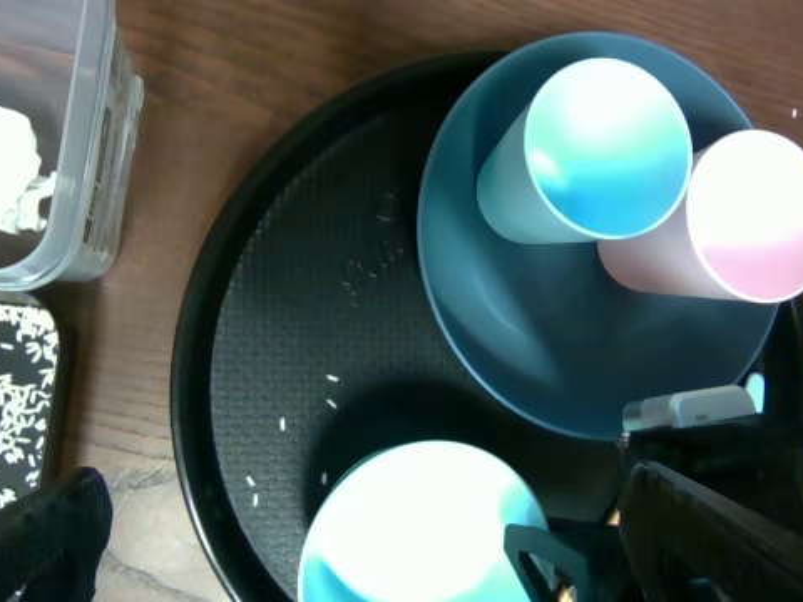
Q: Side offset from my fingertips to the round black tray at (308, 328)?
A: left 30 millimetres
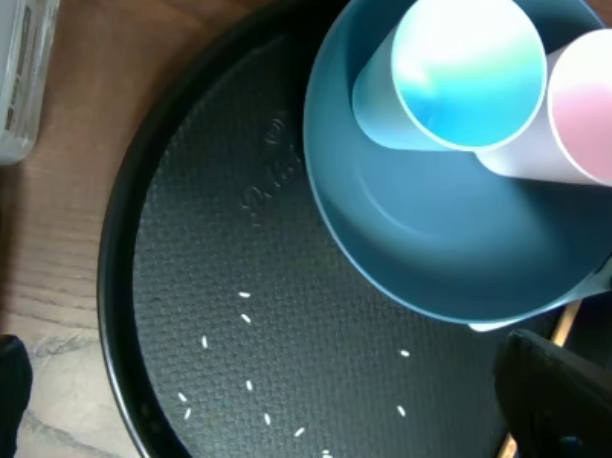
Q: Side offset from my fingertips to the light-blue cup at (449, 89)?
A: right 101 millimetres
